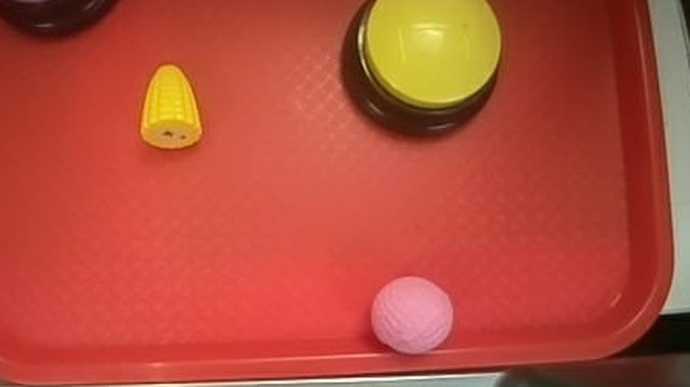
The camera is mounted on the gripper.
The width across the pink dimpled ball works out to 0.04 m.
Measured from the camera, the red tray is 0.28 m away.
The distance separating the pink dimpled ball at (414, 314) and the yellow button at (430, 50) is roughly 0.13 m.
